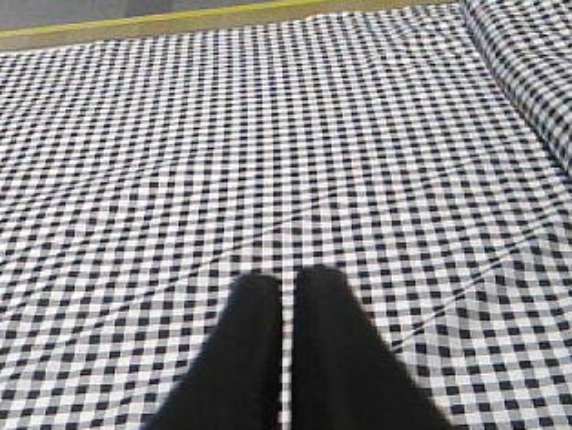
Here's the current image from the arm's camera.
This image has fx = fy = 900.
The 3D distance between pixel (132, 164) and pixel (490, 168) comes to 41.9 cm.
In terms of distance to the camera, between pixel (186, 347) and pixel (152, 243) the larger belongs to pixel (152, 243).
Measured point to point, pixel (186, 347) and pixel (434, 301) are 21.9 cm apart.
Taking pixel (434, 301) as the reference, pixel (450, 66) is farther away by 40.5 cm.
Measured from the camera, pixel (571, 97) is 98.2 cm away.
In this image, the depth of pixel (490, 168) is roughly 98.0 cm.
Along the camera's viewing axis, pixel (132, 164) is 108.0 cm out.
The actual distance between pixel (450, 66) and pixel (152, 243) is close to 51.3 cm.
